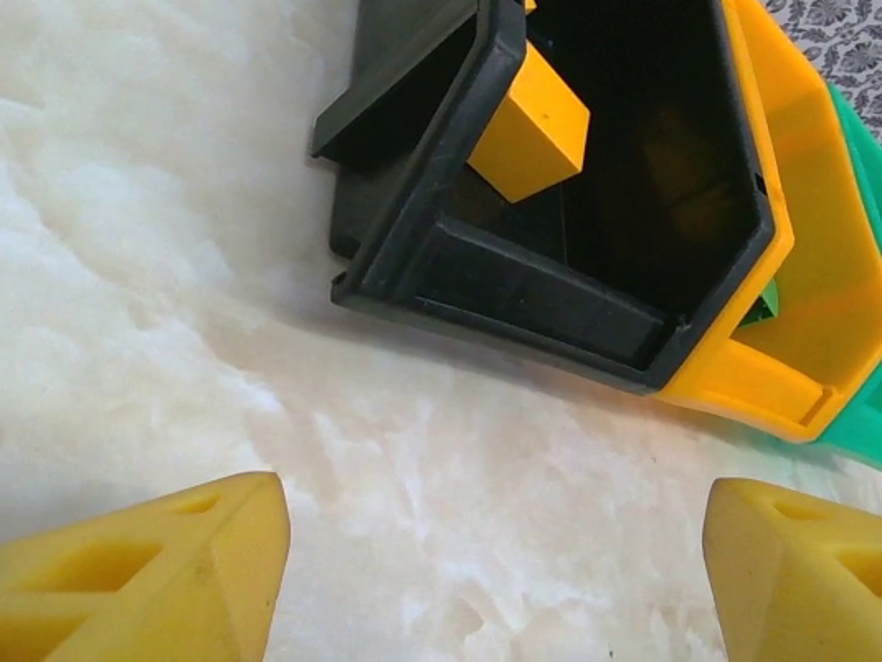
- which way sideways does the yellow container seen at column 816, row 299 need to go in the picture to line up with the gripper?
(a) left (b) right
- (a) left
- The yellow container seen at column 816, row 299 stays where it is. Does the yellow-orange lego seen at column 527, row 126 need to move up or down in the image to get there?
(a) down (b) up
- (a) down
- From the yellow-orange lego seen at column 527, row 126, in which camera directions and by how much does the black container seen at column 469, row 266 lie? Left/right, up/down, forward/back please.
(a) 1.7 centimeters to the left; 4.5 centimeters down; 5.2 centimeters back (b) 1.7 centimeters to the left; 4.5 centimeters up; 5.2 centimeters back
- (a) 1.7 centimeters to the left; 4.5 centimeters down; 5.2 centimeters back
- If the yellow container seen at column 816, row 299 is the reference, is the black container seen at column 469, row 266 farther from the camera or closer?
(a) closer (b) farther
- (a) closer
